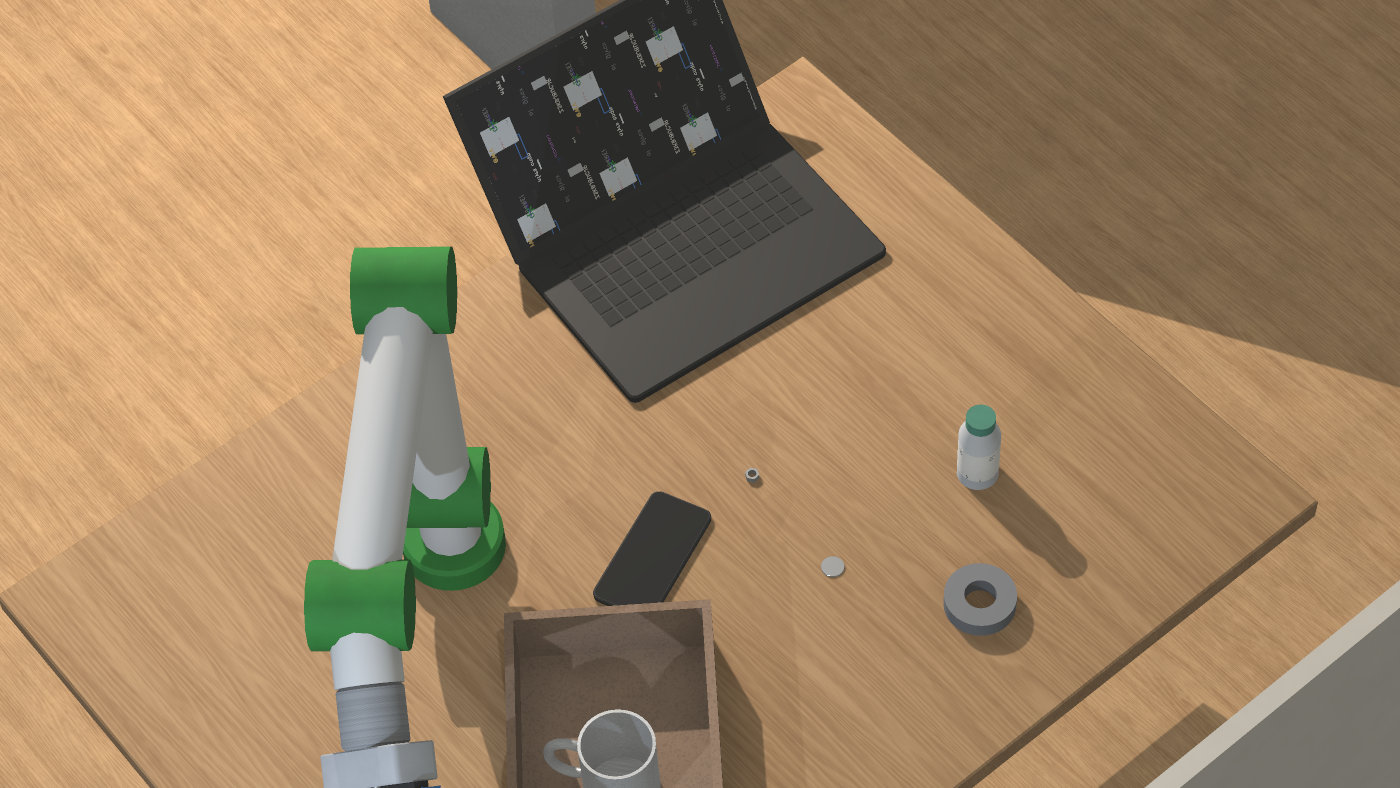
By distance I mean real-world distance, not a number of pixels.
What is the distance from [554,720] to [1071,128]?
1.681m

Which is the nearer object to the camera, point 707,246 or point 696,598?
point 696,598

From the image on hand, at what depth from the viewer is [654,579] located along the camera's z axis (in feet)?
10.183

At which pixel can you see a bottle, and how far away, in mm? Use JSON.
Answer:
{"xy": [979, 448], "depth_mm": 3100}

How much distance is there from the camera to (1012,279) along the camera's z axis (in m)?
3.308

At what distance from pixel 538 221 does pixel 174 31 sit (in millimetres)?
1425

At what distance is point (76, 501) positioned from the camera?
4111 millimetres

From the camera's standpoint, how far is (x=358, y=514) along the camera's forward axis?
2703 millimetres

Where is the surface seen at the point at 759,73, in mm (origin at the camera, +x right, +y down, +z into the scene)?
(85, -460, 4485)

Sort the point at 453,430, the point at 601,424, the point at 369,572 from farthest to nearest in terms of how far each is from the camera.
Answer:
the point at 601,424 > the point at 453,430 > the point at 369,572

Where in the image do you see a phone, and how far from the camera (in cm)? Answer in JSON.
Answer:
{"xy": [653, 552], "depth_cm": 312.2}

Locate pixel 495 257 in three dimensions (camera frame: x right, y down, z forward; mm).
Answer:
(-283, -189, 4314)

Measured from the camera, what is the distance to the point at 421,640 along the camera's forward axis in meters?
3.084

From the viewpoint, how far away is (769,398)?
127.29 inches

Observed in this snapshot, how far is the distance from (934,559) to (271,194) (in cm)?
159.3

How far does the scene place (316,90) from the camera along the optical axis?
14.764 feet

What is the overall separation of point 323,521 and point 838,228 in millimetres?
637

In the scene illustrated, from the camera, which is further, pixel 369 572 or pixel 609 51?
pixel 609 51

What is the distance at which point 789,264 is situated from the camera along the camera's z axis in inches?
130.56
